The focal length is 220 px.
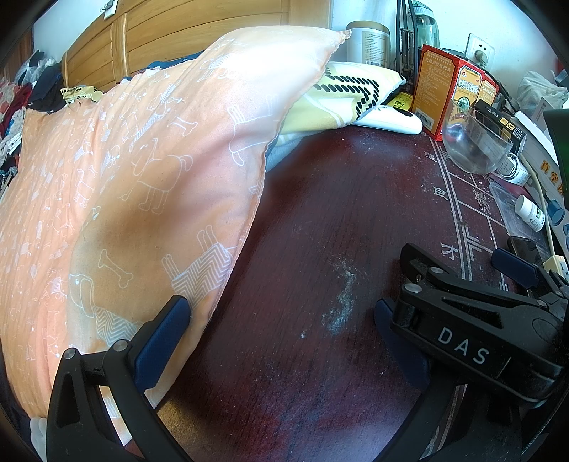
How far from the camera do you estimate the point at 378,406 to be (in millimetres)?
69
